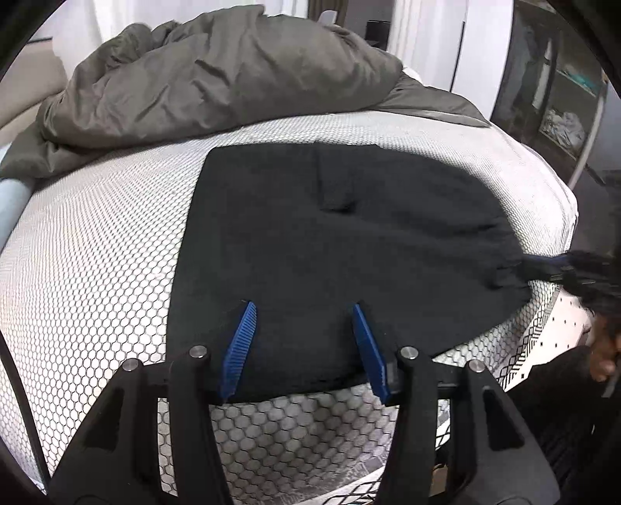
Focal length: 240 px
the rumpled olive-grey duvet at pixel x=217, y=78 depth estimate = 37.1 cm
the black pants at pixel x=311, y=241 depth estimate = 17.7 cm
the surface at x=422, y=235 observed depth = 19.6 cm
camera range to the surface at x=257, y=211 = 19.0 cm
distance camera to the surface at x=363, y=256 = 17.5 cm
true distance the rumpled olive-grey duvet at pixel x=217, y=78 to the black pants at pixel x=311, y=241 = 42.8 cm
